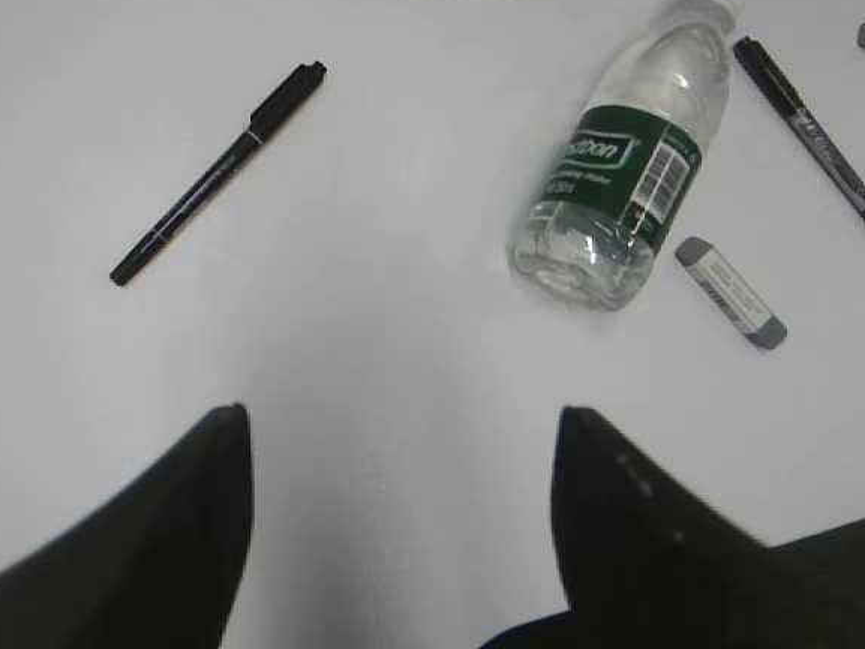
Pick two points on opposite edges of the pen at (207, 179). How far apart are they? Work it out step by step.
Real size ≈ 13.9 cm
Edges: (110, 280), (321, 64)
Size in the image = √((321 − 110)² + (280 − 64)²) = 302 px
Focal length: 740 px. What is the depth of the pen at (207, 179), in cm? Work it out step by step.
Distance = focal length × real size ÷ size in the image = 740 × 13.9 ÷ 302 = 34.1 cm
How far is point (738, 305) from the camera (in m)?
0.368
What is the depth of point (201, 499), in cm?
9.3
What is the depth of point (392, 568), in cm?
33.0
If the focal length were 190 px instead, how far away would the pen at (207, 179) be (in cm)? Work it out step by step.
Distance = focal length × real size ÷ size in the image = 190 × 13.9 ÷ 302 = 8.7 cm
